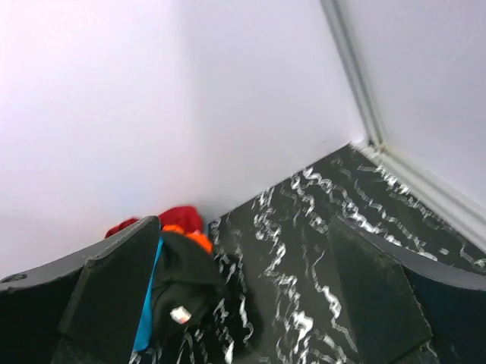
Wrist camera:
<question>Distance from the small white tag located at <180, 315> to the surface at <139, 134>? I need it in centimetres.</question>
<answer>35.6 centimetres</answer>
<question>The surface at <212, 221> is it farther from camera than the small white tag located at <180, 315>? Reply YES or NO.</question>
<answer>YES</answer>
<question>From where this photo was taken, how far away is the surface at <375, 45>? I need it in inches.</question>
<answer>19.0 inches</answer>
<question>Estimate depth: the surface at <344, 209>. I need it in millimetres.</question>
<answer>549 millimetres</answer>
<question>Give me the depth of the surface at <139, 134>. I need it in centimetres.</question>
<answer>60.1 centimetres</answer>
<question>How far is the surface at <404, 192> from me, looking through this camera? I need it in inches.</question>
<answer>20.0 inches</answer>
